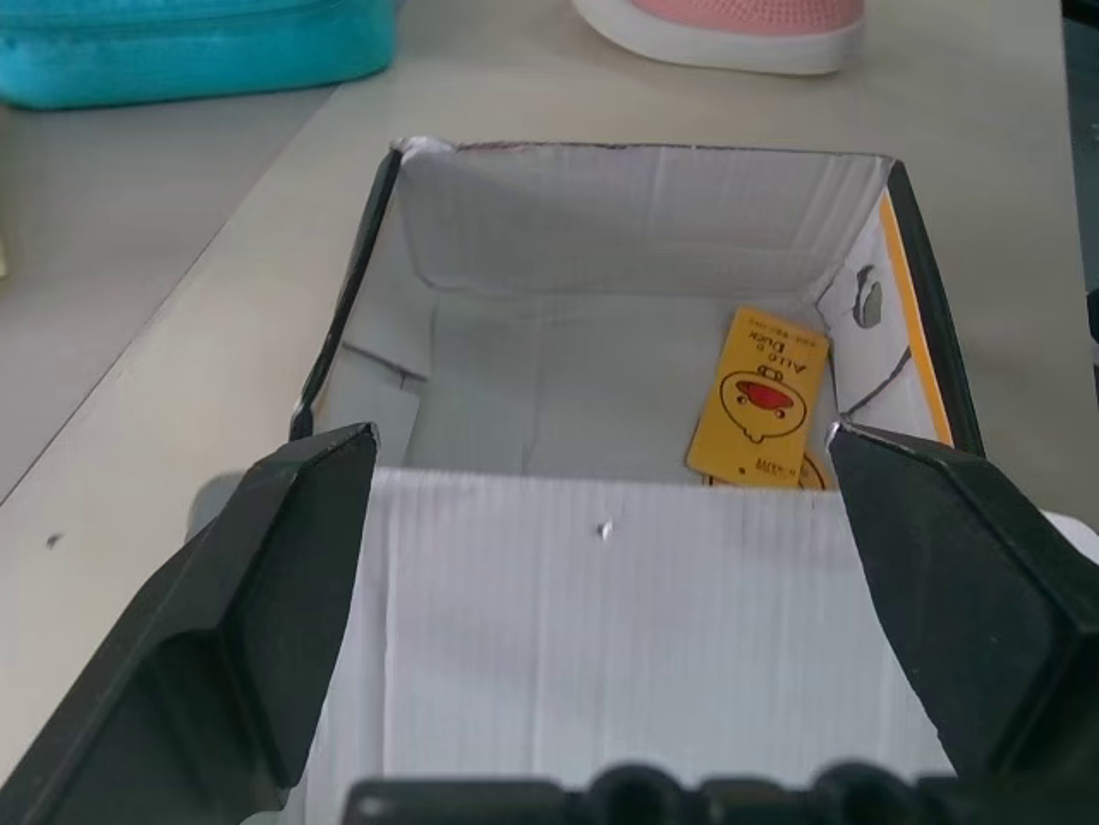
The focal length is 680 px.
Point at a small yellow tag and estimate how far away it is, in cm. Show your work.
Position in the image: (752, 428)
Opposite edges: (714, 386), (809, 418)
Size in pixels = √((809 - 714)² + (418 - 386)²) = 100 px
Real size ≈ 3.5 cm
Depth = focal length · real size / size in pixels = 680 · 3.5 / 100 = 23.8 cm
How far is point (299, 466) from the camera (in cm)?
7.7
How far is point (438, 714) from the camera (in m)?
0.145
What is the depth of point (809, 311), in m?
0.268
